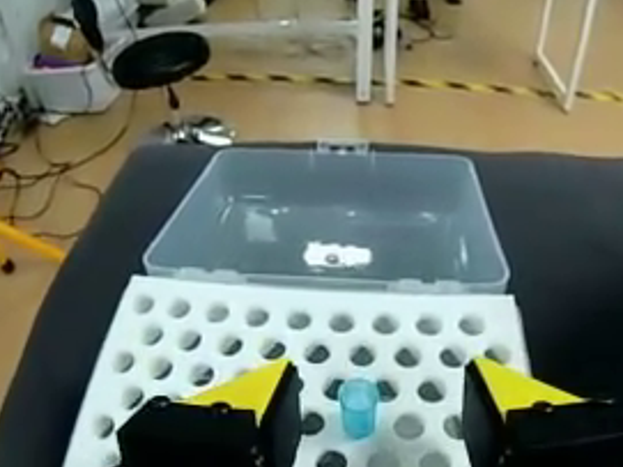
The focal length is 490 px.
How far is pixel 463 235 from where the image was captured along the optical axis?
22.0 centimetres

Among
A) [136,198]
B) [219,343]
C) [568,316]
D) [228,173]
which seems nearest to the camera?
[219,343]

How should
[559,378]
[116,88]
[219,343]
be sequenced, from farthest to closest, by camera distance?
[116,88] > [559,378] > [219,343]

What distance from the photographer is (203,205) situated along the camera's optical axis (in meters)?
0.23

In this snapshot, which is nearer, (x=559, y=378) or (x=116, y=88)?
(x=559, y=378)

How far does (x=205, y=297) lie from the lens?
0.507 ft

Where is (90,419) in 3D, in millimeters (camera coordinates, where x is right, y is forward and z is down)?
(-66, 127, 56)

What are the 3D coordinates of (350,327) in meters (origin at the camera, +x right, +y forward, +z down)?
(0.012, 0.150, 0.029)

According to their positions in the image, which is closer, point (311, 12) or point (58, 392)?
point (58, 392)

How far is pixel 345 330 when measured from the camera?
15.0cm

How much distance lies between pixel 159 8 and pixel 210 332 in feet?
8.62

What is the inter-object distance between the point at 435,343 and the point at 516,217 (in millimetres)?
151

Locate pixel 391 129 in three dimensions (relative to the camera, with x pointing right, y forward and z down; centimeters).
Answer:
(27.8, 166.0, -36.0)

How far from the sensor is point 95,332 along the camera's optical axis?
22.6 centimetres

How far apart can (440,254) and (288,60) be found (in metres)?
2.02

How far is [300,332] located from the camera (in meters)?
0.14

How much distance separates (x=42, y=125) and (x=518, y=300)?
6.940ft

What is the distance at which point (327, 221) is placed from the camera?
240mm

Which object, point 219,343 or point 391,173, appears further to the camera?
point 391,173

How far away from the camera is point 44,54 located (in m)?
1.70

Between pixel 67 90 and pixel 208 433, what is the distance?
202.8 cm

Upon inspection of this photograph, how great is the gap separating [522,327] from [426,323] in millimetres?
91

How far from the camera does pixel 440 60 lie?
2.00 metres
